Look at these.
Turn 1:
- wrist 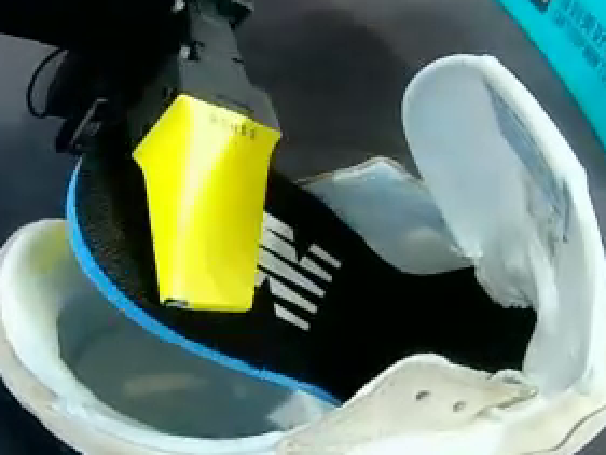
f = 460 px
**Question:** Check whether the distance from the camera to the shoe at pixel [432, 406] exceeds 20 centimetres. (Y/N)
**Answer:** N

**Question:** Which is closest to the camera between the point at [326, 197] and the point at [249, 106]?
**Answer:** the point at [249, 106]

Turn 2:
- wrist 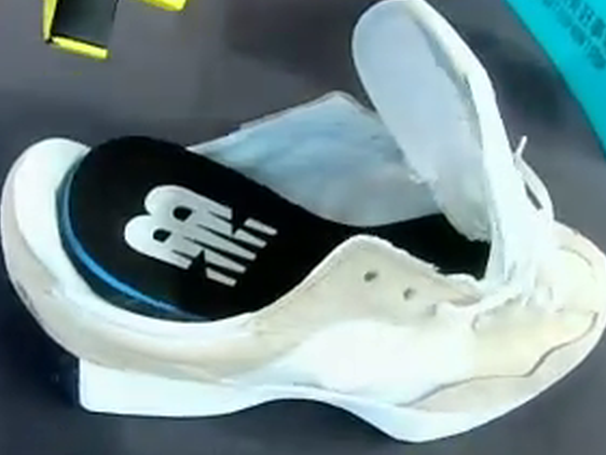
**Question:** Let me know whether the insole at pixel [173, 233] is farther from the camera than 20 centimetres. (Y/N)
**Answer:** N

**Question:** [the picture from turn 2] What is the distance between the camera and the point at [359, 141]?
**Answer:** ~16.8 centimetres

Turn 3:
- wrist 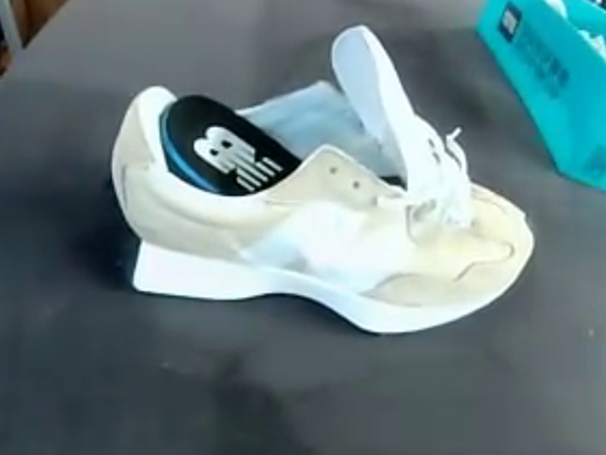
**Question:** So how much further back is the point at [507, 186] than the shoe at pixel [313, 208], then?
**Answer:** ~18.9 centimetres

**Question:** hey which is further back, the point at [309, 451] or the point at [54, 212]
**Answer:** the point at [54, 212]

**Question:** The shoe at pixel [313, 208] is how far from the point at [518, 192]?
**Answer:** ~28.5 centimetres

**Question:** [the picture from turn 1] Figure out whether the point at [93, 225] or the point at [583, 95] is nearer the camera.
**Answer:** the point at [93, 225]

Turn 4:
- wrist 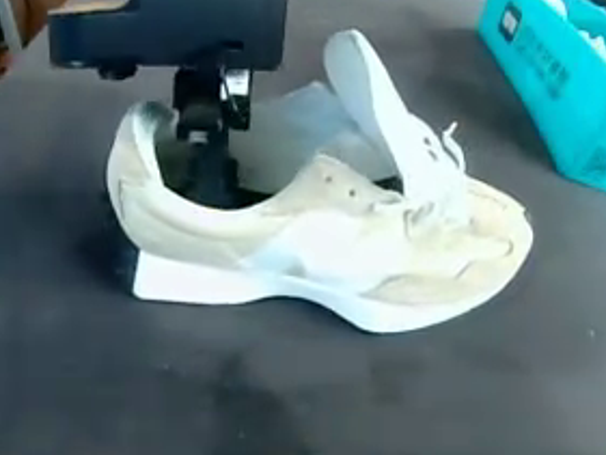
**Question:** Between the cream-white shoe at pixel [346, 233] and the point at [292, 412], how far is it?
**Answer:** ~10.9 centimetres

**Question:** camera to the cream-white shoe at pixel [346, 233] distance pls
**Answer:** ~25.4 centimetres

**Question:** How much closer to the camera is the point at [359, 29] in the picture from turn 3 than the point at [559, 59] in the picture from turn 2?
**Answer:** 20.2 centimetres

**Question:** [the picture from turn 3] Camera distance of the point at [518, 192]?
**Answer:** ~42.4 centimetres

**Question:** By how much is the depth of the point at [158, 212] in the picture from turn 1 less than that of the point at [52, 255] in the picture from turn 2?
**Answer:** 2.9 centimetres

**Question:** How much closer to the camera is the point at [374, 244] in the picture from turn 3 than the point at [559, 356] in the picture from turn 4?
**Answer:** 4.8 centimetres

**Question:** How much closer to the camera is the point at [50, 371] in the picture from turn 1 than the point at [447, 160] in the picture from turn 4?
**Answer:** 17.0 centimetres

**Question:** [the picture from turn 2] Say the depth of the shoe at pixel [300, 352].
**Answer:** ~14.2 centimetres

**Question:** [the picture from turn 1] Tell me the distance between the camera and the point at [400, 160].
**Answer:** ~30.3 centimetres

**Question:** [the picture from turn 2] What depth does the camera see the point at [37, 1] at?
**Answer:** ~40.5 centimetres

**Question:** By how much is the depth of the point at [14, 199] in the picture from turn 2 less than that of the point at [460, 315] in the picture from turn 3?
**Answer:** 19.0 centimetres

